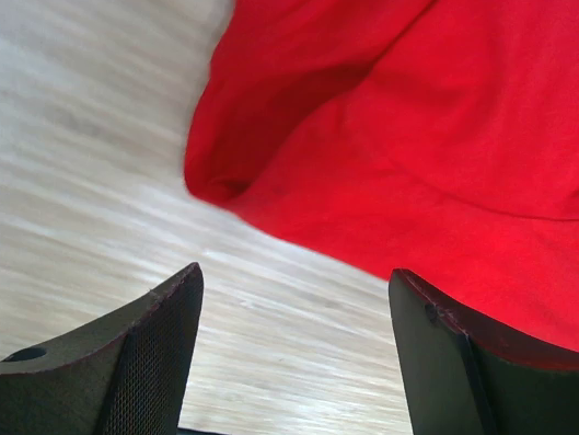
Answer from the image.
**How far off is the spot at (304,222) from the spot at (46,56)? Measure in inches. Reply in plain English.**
A straight line from the spot at (46,56) to the spot at (304,222) would be 4.9 in long.

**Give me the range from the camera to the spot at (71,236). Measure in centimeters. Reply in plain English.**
The z-distance from the camera to the spot at (71,236) is 19.3 cm.

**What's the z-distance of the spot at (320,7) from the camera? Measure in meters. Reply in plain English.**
The spot at (320,7) is at a depth of 0.170 m.

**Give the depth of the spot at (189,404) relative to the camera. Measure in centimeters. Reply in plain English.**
From the viewpoint of this photo, the spot at (189,404) is 25.5 cm away.

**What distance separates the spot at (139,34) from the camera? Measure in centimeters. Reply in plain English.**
The spot at (139,34) appears at a camera distance of 16.5 cm.

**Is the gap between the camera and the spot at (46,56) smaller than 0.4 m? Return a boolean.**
true

